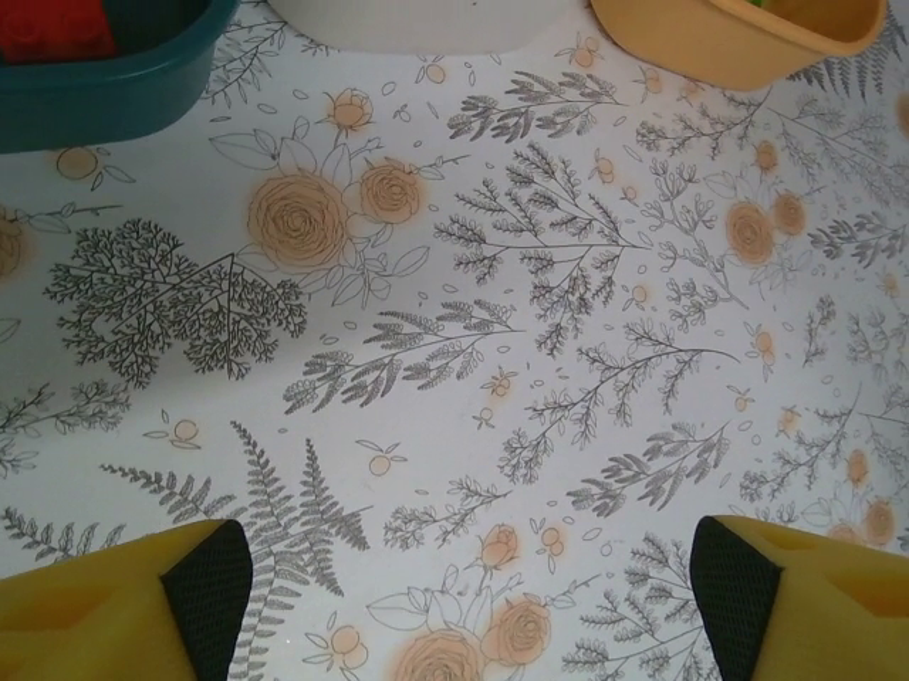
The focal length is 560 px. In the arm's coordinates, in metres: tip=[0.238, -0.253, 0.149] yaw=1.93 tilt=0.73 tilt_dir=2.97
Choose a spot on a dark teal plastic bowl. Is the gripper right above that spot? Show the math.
Dark teal plastic bowl: pixel (131, 95)
Going straight down, the gripper lands at: (324, 482)
Error right in the image ≈ -0.069 m
Error up in the image ≈ 0.118 m
Image right, in the arm's axes = (cos(yaw), sin(yaw)) = (cos(1.93), sin(1.93)) = (-0.352, 0.936)
Image up, in the arm's axes = (-sin(yaw), cos(yaw)) = (-0.936, -0.352)
Move = error right × image right + error up × image up = -0.069 × (-0.352, 0.936) + 0.118 × (-0.936, -0.352) = (-0.086, -0.106) m
New position = tip + move = (0.238, -0.253) + (-0.086, -0.106) = (0.152, -0.359) m
Distance to move = √((-0.086)² + (-0.106)²) = 0.136 m
Lined up (within 0.02 m)? 0.136 ≥ 0.02, so no
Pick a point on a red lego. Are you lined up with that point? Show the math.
Red lego: pixel (39, 29)
Going straight down, the gripper lands at: (324, 482)
Error right in the image ≈ -0.099 m
Error up in the image ≈ 0.147 m
Image right, in the arm's axes = (cos(yaw), sin(yaw)) = (cos(1.93), sin(1.93)) = (-0.352, 0.936)
Image up, in the arm's axes = (-sin(yaw), cos(yaw)) = (-0.936, -0.352)
Move = error right × image right + error up × image up = -0.099 × (-0.352, 0.936) + 0.147 × (-0.936, -0.352) = (-0.103, -0.144) m
New position = tip + move = (0.238, -0.253) + (-0.103, -0.144) = (0.135, -0.397) m
Distance to move = √((-0.103)² + (-0.144)²) = 0.177 m
Lined up (within 0.02 m)? 0.177 ≥ 0.02, so no
